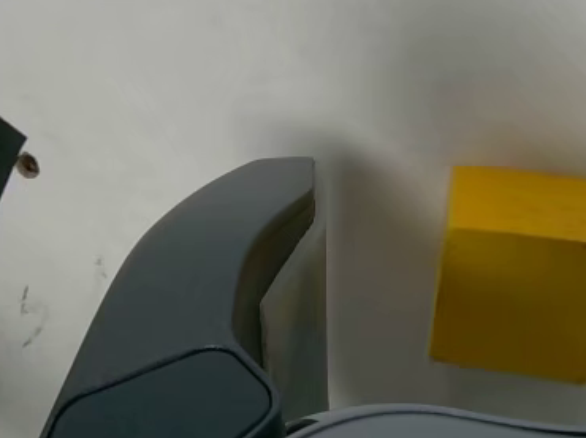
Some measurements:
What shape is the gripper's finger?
The finger is curved, a bit like a claw, with a blunt tip.
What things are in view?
A yellow block, a dark grey gripper finger, a pale surface, and part of a dark object with a small round brownish thing beside it at the left edge.
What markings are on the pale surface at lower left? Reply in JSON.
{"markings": "small dark smudges"}
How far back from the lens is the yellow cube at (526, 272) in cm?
13.7
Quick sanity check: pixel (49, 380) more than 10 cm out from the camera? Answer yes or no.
Yes
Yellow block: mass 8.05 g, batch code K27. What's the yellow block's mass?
8.05 g
